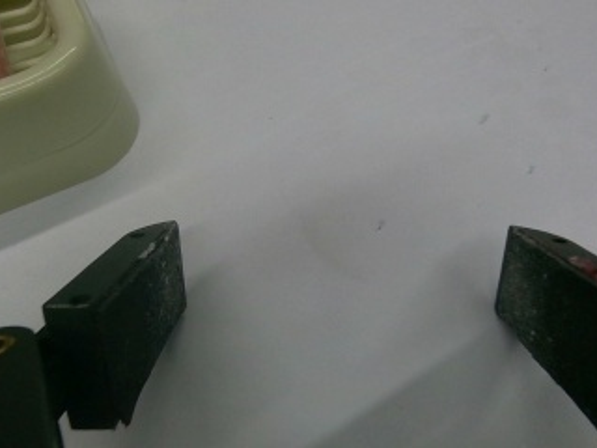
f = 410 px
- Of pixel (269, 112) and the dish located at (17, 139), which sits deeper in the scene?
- Pixel (269, 112).
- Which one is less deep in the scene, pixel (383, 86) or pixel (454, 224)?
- Pixel (454, 224).
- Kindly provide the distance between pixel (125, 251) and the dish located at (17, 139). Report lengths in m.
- 0.051 m.
